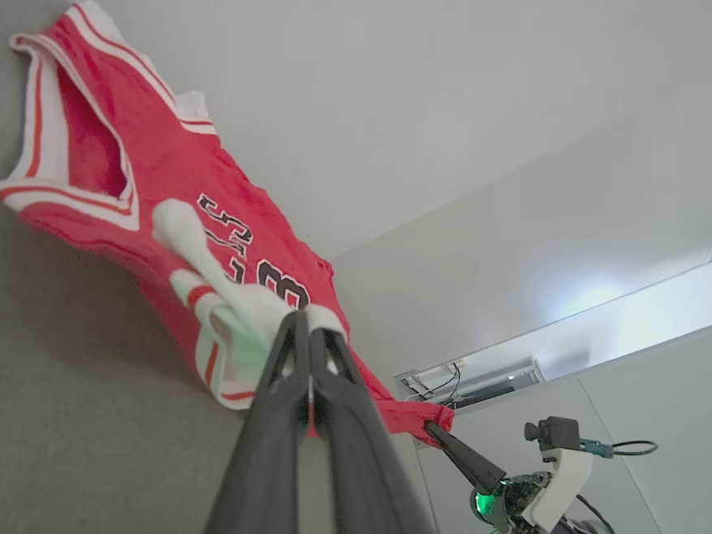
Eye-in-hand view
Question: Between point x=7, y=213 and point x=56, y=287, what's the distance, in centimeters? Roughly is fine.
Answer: 4 cm.

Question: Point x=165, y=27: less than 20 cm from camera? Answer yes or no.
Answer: No.

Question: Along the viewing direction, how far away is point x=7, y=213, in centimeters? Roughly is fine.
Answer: 16 cm.

